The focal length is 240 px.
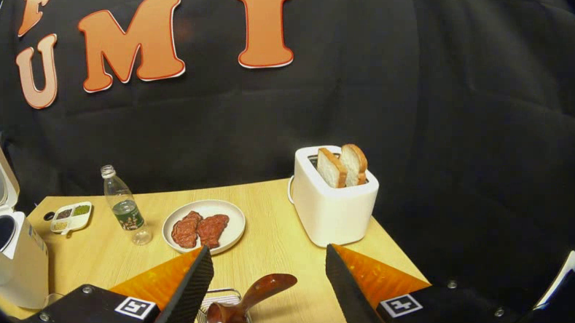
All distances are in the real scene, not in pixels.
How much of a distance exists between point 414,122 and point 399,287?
0.95m

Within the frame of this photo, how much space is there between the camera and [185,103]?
64.0 cm

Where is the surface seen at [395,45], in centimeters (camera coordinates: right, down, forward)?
(41.3, -47.3, 69.6)

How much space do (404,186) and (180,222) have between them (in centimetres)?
90.2

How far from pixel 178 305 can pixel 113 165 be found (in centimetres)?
83.1

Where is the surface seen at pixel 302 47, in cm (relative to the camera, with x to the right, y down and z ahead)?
(5.5, -39.6, 64.1)

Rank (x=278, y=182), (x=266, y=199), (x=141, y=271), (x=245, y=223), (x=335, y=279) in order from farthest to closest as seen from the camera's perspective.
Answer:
(x=278, y=182) > (x=266, y=199) > (x=245, y=223) > (x=141, y=271) > (x=335, y=279)

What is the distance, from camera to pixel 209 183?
2.596ft

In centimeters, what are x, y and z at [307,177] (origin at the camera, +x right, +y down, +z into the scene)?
(3.7, 3.3, 43.2)

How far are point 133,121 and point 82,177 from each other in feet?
1.29

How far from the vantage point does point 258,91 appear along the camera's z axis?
67.7 cm

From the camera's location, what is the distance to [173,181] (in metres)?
0.76

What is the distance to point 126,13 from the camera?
43.7 centimetres

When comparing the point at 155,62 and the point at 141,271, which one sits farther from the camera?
the point at 155,62

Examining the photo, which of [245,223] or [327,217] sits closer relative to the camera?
[327,217]

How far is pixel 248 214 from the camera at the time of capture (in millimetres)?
574

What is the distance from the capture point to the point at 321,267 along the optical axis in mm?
402

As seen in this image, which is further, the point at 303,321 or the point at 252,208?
the point at 252,208

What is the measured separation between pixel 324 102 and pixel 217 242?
57.5 cm

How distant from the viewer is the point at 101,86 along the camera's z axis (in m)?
0.53

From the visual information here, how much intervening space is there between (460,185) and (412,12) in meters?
0.78

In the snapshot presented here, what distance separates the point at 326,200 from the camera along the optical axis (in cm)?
38.0

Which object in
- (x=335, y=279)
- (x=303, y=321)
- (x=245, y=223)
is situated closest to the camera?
(x=335, y=279)
